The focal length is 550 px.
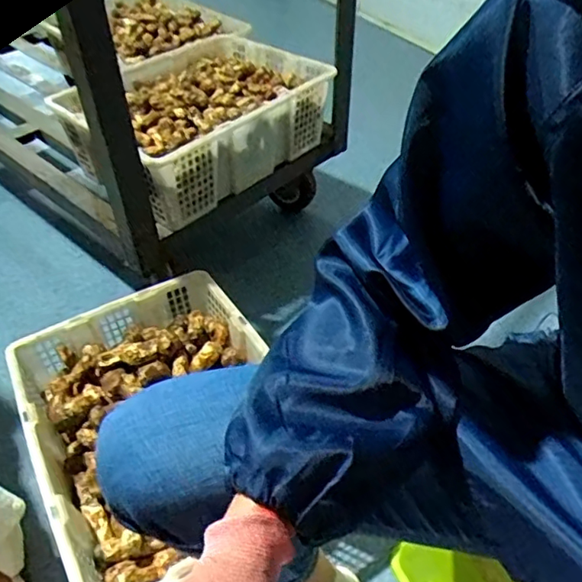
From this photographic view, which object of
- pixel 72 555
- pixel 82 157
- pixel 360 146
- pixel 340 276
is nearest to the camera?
pixel 340 276

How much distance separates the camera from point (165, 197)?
3.071ft

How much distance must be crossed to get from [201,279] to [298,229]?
1.243 feet

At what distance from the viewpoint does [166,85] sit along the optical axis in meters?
1.091

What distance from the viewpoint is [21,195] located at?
1.418m

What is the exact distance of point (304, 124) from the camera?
3.619 ft

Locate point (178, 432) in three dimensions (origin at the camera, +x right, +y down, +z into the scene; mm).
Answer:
(-76, 96, 372)

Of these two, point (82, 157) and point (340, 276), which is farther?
point (82, 157)

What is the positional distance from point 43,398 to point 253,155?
0.557 metres

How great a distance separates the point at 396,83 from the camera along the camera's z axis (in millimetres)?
1411

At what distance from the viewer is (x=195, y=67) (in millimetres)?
1123

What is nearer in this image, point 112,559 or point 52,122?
point 112,559

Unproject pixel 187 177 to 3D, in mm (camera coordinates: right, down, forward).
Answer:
(-174, -191, 925)

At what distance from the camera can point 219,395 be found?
0.392 meters

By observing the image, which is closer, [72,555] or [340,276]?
[340,276]

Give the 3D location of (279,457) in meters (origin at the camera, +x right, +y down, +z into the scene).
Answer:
(-0.006, 0.094, 0.310)

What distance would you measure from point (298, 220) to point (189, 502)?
0.978m

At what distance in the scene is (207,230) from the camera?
106.0 cm

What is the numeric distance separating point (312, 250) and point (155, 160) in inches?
23.63

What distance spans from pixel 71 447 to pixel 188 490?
528 millimetres

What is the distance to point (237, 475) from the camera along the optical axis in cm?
31.3

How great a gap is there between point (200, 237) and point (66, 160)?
0.565 meters

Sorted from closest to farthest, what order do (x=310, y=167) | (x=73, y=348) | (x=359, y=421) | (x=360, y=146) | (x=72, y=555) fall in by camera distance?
1. (x=359, y=421)
2. (x=72, y=555)
3. (x=73, y=348)
4. (x=310, y=167)
5. (x=360, y=146)
